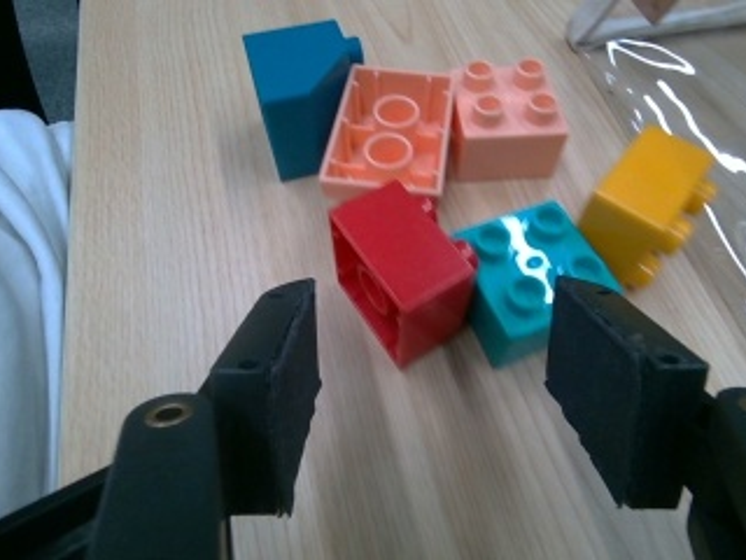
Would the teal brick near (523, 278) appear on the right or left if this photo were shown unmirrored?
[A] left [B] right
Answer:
[B]
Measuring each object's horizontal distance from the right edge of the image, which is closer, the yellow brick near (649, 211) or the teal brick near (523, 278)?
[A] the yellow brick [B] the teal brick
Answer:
[A]
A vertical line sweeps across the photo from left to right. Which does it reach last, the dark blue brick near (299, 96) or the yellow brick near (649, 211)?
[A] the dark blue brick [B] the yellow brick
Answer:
[B]
